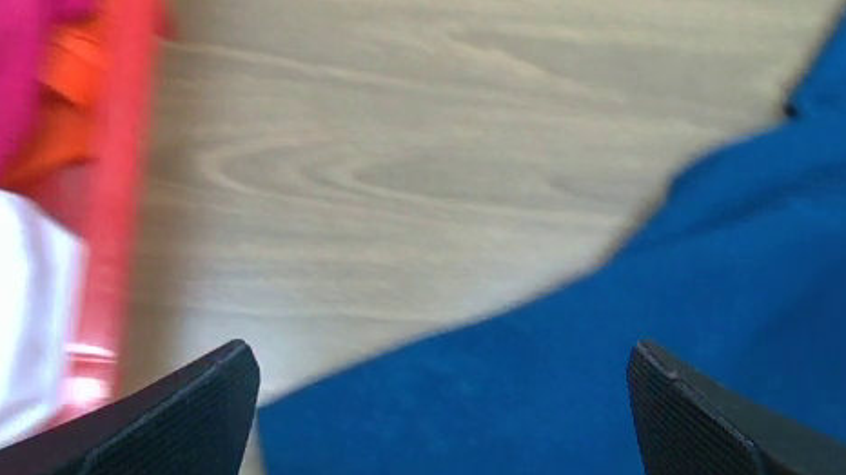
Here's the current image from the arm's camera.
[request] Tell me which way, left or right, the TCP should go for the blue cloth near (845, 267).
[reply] right
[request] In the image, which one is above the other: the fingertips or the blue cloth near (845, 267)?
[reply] the blue cloth near (845, 267)
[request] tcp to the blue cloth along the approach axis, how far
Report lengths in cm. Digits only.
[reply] 15.9
